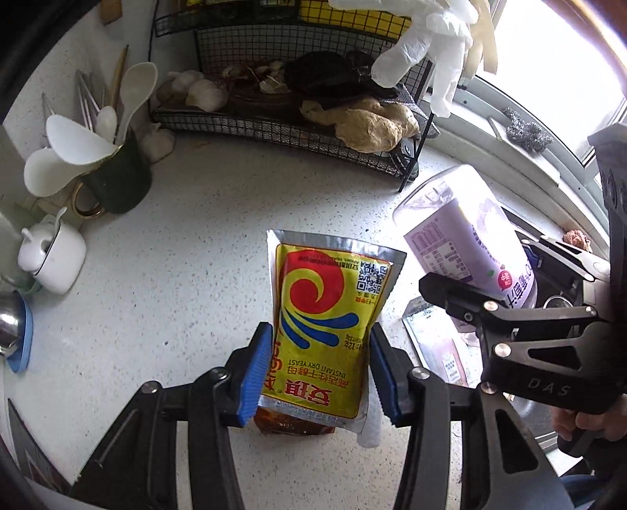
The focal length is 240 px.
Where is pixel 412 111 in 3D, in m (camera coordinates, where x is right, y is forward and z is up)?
(0.115, 0.218, 0.182)

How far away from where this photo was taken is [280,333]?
0.354 feet

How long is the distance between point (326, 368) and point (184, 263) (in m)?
0.186

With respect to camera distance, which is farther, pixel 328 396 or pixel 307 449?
pixel 307 449

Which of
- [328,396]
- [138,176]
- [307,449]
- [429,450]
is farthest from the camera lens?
[138,176]

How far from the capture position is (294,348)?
10.5cm

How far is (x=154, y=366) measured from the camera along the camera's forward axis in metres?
0.174

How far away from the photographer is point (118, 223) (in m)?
0.223

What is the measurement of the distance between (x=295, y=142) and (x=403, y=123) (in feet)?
0.427

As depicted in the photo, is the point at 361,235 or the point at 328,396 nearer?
the point at 328,396

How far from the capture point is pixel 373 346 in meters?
0.095

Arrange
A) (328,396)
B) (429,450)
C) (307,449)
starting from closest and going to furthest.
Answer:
(429,450) < (328,396) < (307,449)

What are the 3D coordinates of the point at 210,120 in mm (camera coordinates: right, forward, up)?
(-132, 245, 190)

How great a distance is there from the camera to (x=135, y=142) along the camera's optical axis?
0.188 meters

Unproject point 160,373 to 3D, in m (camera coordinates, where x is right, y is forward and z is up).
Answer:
(-0.140, 0.173, -0.096)

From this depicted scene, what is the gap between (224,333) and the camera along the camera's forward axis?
19.8cm

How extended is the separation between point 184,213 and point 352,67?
0.796 ft

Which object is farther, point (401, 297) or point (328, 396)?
point (401, 297)

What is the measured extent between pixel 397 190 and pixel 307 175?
0.117 meters

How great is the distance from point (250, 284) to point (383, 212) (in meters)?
0.169

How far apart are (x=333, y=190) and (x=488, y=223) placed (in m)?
0.194

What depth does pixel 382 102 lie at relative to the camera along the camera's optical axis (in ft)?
0.695

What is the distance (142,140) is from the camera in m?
0.219
